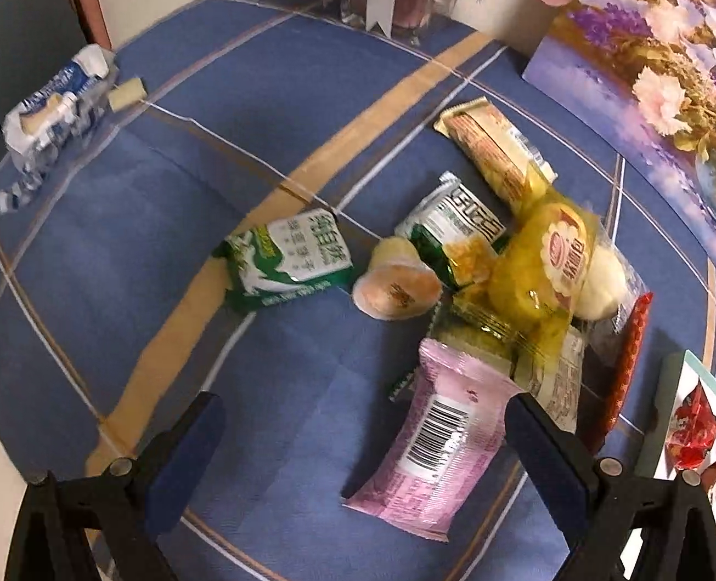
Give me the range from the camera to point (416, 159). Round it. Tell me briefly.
I'd estimate 24 cm.
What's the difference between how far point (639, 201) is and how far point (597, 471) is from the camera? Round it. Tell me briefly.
20 cm, approximately.
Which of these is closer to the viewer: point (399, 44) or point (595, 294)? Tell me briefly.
The nearer one is point (595, 294).
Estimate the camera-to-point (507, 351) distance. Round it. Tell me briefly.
18 cm, roughly.
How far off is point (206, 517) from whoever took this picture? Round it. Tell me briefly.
Close to 15 cm.
